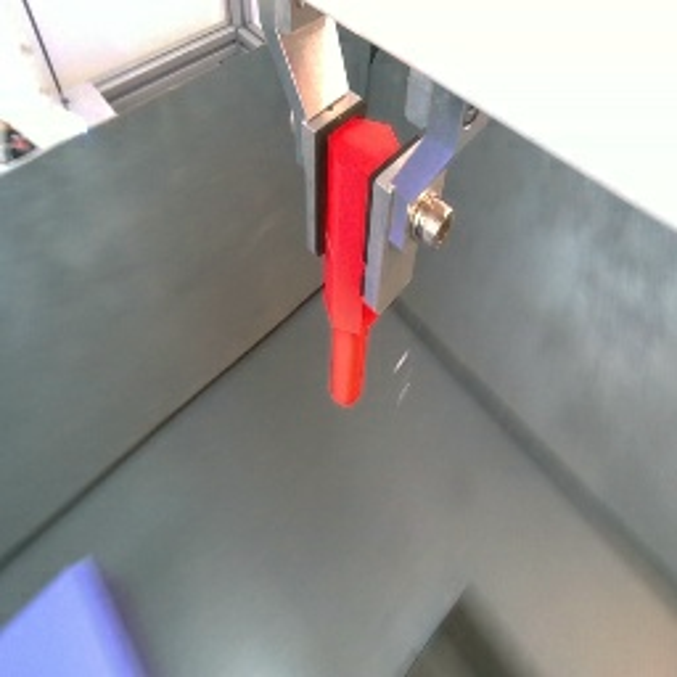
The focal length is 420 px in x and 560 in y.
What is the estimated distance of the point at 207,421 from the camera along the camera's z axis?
41.9 centimetres

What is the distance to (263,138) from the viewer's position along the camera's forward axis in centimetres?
44.5

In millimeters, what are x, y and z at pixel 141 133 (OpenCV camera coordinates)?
(-176, -145, 383)

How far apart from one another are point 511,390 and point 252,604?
29.5 centimetres

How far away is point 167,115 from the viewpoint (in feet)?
1.291

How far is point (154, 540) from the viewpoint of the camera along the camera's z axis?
36.4 centimetres

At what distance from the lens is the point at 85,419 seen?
1.226 ft

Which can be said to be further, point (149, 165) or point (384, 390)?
point (384, 390)

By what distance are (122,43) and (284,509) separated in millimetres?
722

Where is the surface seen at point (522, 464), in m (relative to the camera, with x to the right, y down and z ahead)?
(0.190, 0.091, 0.407)

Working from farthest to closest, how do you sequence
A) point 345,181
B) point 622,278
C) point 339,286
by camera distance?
point 622,278, point 339,286, point 345,181

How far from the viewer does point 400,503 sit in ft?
1.269

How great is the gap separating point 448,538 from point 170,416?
284 millimetres

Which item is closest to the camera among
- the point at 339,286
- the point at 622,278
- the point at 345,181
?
the point at 345,181

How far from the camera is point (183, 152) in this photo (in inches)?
15.88

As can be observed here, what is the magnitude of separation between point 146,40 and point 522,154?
0.714 m

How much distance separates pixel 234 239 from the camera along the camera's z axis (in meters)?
0.436

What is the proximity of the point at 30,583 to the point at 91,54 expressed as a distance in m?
0.668

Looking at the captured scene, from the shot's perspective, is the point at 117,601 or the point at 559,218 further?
the point at 559,218

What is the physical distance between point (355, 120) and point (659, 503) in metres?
0.399

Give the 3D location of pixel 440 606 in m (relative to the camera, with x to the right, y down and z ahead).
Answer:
(0.092, 0.168, 0.346)

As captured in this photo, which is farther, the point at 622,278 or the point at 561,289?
the point at 561,289

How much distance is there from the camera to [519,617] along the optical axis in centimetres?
34.4
